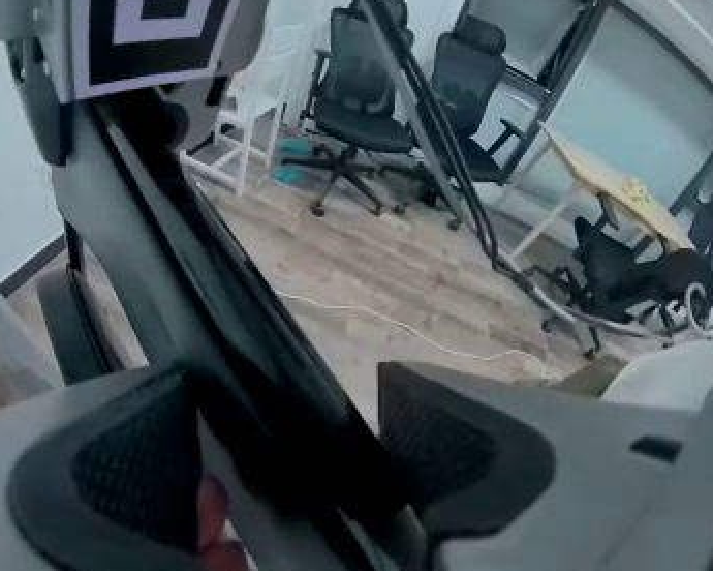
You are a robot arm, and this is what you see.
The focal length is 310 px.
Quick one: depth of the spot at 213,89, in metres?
0.13 m

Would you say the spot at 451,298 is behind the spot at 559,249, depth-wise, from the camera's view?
no

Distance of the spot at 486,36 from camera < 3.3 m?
yes

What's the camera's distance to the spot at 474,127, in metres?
1.95 m

